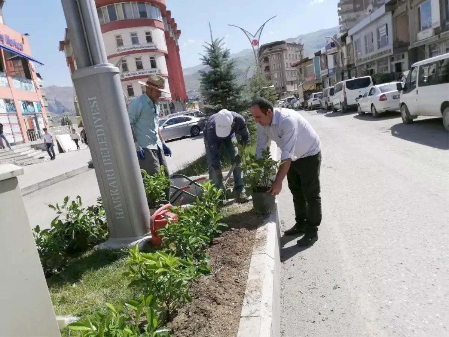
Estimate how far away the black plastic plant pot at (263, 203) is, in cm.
403.1
